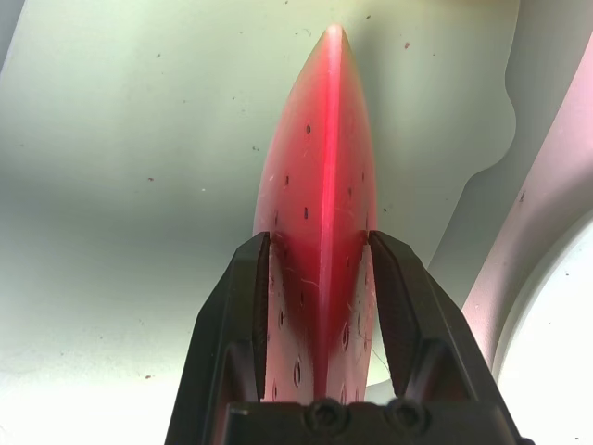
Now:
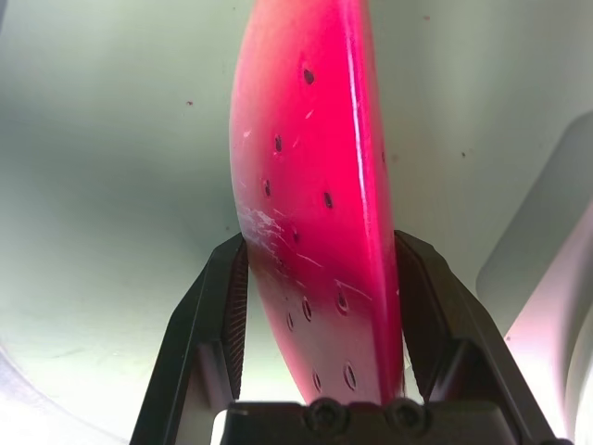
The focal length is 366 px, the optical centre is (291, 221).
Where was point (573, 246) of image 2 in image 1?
[484, 280]
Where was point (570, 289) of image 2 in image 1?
[486, 317]
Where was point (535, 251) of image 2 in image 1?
[453, 286]
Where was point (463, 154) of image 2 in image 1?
[386, 208]
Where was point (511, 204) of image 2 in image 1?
[430, 248]
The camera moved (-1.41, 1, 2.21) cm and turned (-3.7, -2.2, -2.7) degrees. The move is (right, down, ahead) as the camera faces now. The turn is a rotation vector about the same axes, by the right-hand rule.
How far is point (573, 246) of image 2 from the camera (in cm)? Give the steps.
Match in image 1: (484, 280)
Lens distortion: small
Corrected for the turn = (484, 280) rotated by (3.7, 2.2, 2.7) degrees = (498, 266)
Shift in x = 498 - 573 = -75 px
Pixels from centre = 498 - 291 = 207 px
Depth = (focal length · move right - pixels from centre · move ahead) / shift = (366 · (-1.41) - 207 · 2.21) / (-75) = (-516.06 - 457.47) / (-75) = -973.53 / (-75) = 13.0 cm
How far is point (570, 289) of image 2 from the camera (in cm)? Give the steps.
Match in image 1: (486, 317)
Lens distortion: small
Corrected for the turn = (486, 317) rotated by (3.7, 2.2, 2.7) degrees = (497, 303)
Shift in x = 497 - 570 = -73 px
Pixels from centre = 497 - 291 = 206 px
Depth = (focal length · move right - pixels from centre · move ahead) / shift = (366 · (-1.41) - 206 · 2.21) / (-73) = (-516.06 - 455.26) / (-73) = -971.32 / (-73) = 13.3 cm
